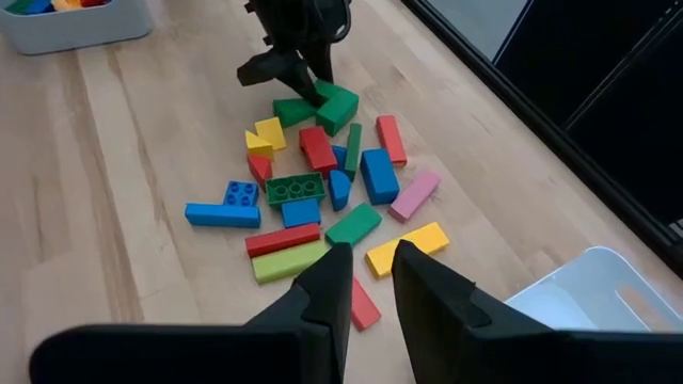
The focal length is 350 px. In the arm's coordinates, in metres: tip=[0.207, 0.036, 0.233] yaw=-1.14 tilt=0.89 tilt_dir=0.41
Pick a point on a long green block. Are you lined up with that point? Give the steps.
Long green block: pixel (283, 262)
Where the gripper would land if lowered straight down: (347, 347)
Error right in the picture: about -0.065 m
Error up in the picture: about 0.076 m
Picture right, in the arm's axes = (cos(yaw), sin(yaw)) = (cos(-1.14), sin(-1.14)) = (0.418, -0.909)
Picture up, in the arm's axes = (-sin(yaw), cos(yaw)) = (0.909, 0.418)
Move = error right * picture right + error up * picture up = -0.065 * (0.418, -0.909) + 0.076 * (0.909, 0.418) = (0.042, 0.091) m
New position = tip + move = (0.207, 0.036) + (0.042, 0.091) = (0.249, 0.127) m
Distance to move = sqrt(0.042^2 + 0.091^2) = 0.100 m
Lined up (within 0.02 m)? 0.100 >= 0.02, so no
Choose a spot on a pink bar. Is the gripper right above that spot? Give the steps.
Pink bar: pixel (418, 191)
Where the gripper would land if lowered straight down: (347, 347)
Error right in the picture: about 0.085 m
Error up in the picture: about 0.171 m
Picture right, in the arm's axes = (cos(yaw), sin(yaw)) = (cos(-1.14), sin(-1.14)) = (0.418, -0.909)
Picture up, in the arm's axes = (-sin(yaw), cos(yaw)) = (0.909, 0.418)
Move = error right * picture right + error up * picture up = 0.085 * (0.418, -0.909) + 0.171 * (0.909, 0.418) = (0.191, -0.006) m
New position = tip + move = (0.207, 0.036) + (0.191, -0.006) = (0.398, 0.030) m
Distance to move = sqrt(0.191^2 + (-0.006)^2) = 0.191 m
Lined up (within 0.02 m)? 0.191 >= 0.02, so no
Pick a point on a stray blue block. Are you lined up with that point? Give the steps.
Stray blue block: pixel (380, 179)
Where the gripper would land if lowered straight down: (347, 347)
Error right in the picture: about 0.037 m
Error up in the picture: about 0.174 m
Picture right, in the arm's axes = (cos(yaw), sin(yaw)) = (cos(-1.14), sin(-1.14)) = (0.418, -0.909)
Picture up, in the arm's axes = (-sin(yaw), cos(yaw)) = (0.909, 0.418)
Move = error right * picture right + error up * picture up = 0.037 * (0.418, -0.909) + 0.174 * (0.909, 0.418) = (0.174, 0.039) m
New position = tip + move = (0.207, 0.036) + (0.174, 0.039) = (0.381, 0.075) m
Distance to move = sqrt(0.174^2 + 0.039^2) = 0.178 m
Lined up (within 0.02 m)? 0.178 >= 0.02, so no
